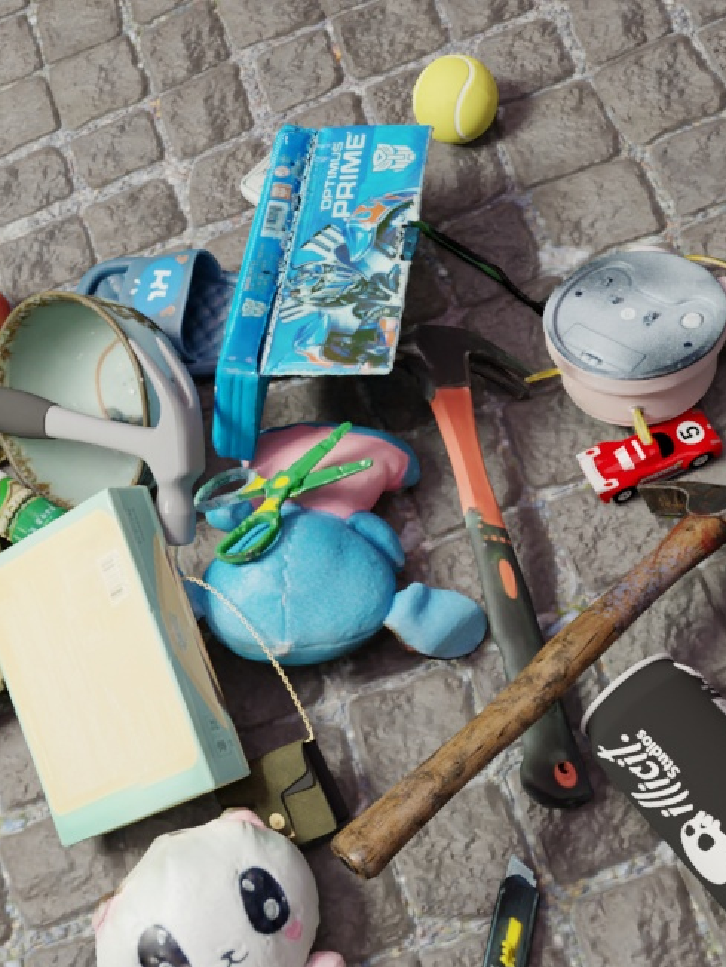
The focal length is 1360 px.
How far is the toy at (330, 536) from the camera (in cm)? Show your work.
Opposite edges: (194, 602), (479, 603)
Real span ~ 18.9 cm
Span in pixels = sqrt((479 - 194)**2 + (603 - 602)**2) = 285 px
Depth = focal length * real span / span in pixels = 1360 * 18.9 / 285 = 90.2 cm
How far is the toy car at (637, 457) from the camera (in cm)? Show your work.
Opposite edges: (587, 481), (712, 426)
Real span ~ 9.0 cm
Span in pixels = sqrt((712 - 587)**2 + (481 - 426)**2) = 137 px
Depth = focal length * real span / span in pixels = 1360 * 9.0 / 137 = 89.3 cm
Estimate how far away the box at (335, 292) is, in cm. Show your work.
Opposite edges: (324, 126), (252, 457)
Real span ~ 23.1 cm
Span in pixels = sqrt((324 - 252)**2 + (457 - 126)**2) = 339 px
Depth = focal length * real span / span in pixels = 1360 * 23.1 / 339 = 92.7 cm
